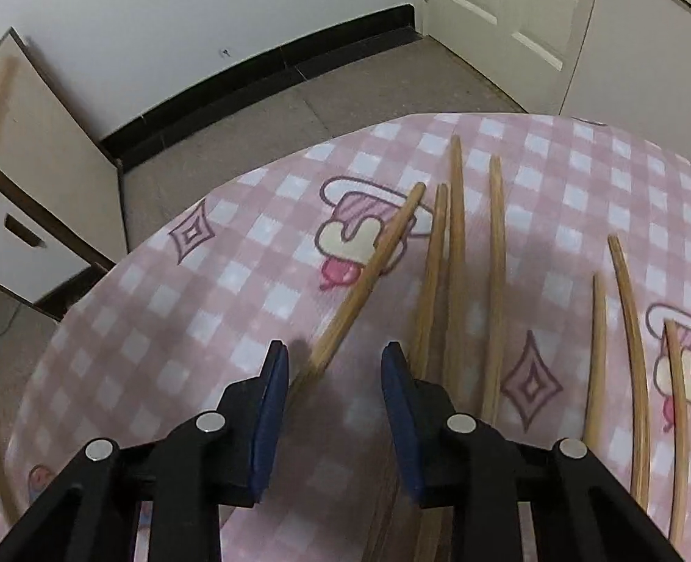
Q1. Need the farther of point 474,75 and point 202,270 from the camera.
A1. Point 474,75.

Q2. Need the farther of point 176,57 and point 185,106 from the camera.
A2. Point 185,106.

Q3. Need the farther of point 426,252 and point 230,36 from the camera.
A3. Point 230,36.

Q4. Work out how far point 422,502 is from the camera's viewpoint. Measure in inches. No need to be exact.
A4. 3 inches.

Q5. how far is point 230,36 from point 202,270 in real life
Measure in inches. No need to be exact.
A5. 51 inches.

